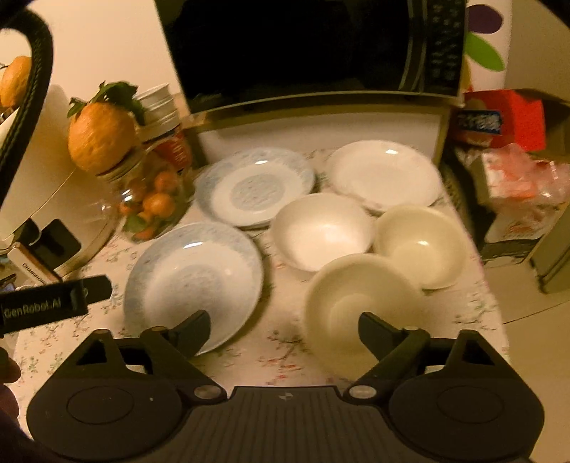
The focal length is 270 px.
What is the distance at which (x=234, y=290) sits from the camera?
13.32 inches

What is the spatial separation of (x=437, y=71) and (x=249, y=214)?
41.4 cm

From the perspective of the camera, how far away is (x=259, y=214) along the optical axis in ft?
1.37

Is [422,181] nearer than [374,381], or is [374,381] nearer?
[374,381]

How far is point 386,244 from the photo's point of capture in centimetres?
36.2

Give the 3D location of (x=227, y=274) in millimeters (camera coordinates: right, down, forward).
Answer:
(-82, 33, 354)

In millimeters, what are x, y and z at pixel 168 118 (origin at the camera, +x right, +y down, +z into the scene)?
(-186, -206, 346)

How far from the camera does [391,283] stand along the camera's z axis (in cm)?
29.4

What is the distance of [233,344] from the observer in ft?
1.02

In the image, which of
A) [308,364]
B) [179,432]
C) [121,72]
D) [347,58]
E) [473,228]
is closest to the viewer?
[179,432]

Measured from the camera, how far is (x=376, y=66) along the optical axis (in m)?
0.33

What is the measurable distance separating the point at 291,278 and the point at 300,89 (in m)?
0.30

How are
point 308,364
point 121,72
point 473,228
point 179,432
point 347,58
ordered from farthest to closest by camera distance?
1. point 473,228
2. point 121,72
3. point 347,58
4. point 308,364
5. point 179,432

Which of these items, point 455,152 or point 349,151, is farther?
point 455,152

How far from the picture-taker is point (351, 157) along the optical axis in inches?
19.29

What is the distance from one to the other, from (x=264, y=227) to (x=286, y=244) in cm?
5.8

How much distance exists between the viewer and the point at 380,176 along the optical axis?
467mm

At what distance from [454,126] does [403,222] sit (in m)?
0.52

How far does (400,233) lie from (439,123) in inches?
11.49

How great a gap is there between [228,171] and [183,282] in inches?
9.23

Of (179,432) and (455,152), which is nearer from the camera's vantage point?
(179,432)

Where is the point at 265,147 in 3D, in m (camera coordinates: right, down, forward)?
(-0.046, -0.210, 0.510)

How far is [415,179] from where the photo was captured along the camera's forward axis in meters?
0.45
